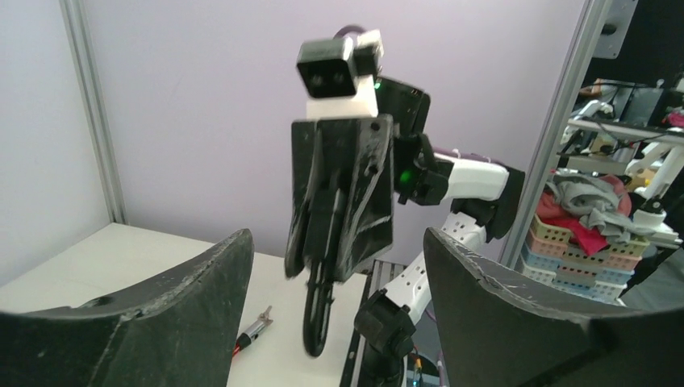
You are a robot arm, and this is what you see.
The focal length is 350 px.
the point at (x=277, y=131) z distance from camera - 79.2cm
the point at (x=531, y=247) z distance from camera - 74.4cm
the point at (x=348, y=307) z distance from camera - 72.4cm
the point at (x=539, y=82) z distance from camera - 64.9cm
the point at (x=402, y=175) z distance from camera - 37.5cm
